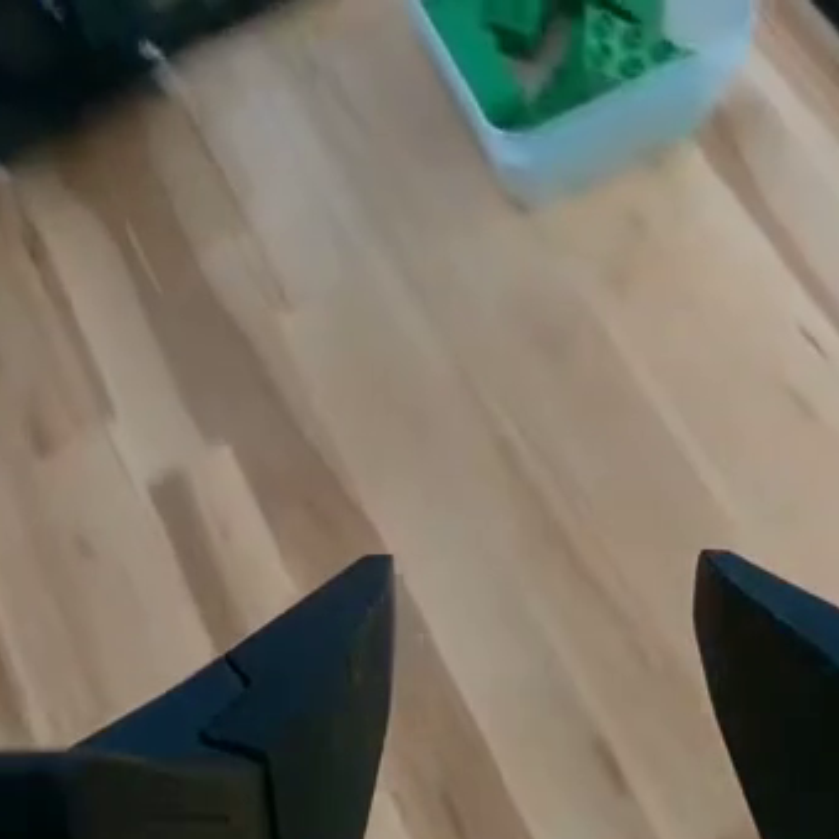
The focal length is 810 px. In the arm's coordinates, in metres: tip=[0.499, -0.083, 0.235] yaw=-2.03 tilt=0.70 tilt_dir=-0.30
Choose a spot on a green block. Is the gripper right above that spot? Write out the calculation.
Green block: pixel (481, 63)
Going straight down, the gripper lands at: (580, 675)
Gap right in the image ≈ -0.037 m
Gap up in the image ≈ 0.298 m
Image right, in the arm's axes = (cos(yaw), sin(yaw)) = (cos(-2.03), sin(-2.03)) = (-0.443, -0.896)
Image up, in the arm's axes = (-sin(yaw), cos(yaw)) = (0.896, -0.443)
Move = gap right * image right + gap up * image up = -0.037 * (-0.443, -0.896) + 0.298 * (0.896, -0.443) = (0.283, -0.099) m
Target = tip + move = (0.499, -0.083) + (0.283, -0.099) = (0.782, -0.182) m
Length of the move = sqrt(0.283^2 + (-0.099)^2) = 0.300 m
Lined up (within 0.02 m)? 0.300 >= 0.02, so no
